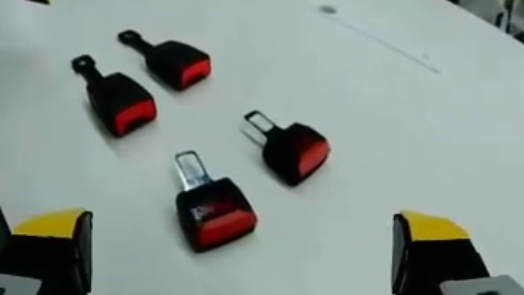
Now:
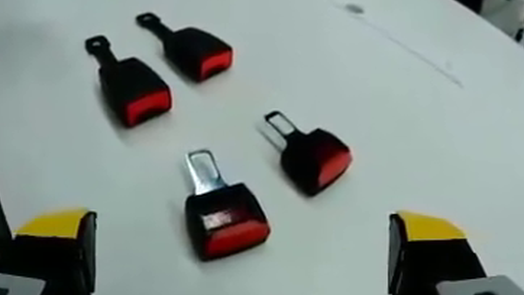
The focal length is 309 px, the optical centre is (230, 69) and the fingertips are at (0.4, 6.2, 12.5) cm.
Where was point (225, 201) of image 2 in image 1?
[213, 195]
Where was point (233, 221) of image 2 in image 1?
[222, 214]
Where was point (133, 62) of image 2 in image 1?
[118, 77]
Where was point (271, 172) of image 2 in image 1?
[254, 167]
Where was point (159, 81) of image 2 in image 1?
[144, 92]
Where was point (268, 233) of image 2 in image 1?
[256, 222]
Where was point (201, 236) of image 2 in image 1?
[193, 229]
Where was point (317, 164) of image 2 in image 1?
[297, 155]
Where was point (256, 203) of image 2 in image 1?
[242, 195]
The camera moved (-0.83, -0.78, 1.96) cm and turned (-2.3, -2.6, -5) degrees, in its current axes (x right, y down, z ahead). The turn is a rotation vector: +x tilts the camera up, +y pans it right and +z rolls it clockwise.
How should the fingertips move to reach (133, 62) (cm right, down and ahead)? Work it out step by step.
In image 1: (118, 77)
Lens distortion: small
With the camera's turn undone = (118, 77) rotated by (2.3, 2.6, 5) degrees = (134, 56)
Parallax in y = 56 - 62 = -6 px, too small to triangulate
Depth ≈ 29.9 cm
Right of the camera ≈ -9.6 cm
Down from the camera ≈ -0.6 cm
Offset = (right, down, depth) - fingertips = (-9.6, -0.6, 29.9) - (0.4, 6.2, 12.5) = (-10.0, -6.8, 17.4) cm
Between the fingers? no
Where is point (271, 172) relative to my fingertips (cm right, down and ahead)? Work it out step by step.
In image 1: (254, 167)
Lens distortion: small
With the camera's turn undone = (254, 167) rotated by (2.3, 2.6, 5) degrees = (260, 156)
Parallax in y = 156 - 172 = -16 px
Pixels from centre = 156 - 69 = 87 px
Depth = (focal length × move down - pixels from centre × move ahead) / parallax = (309 × (-0.78) - 87 × 1.96) / (-16) = (-241.02 - 170.52) / (-16) = -411.54 / (-16) = 25.7 cm
Right of the camera ≈ 3.6 cm
Down from the camera ≈ 9.1 cm
Offset = (right, down, depth) - fingertips = (3.6, 9.1, 25.7) - (0.4, 6.2, 12.5) = (3.2, 2.9, 13.2) cm
Between the fingers? no
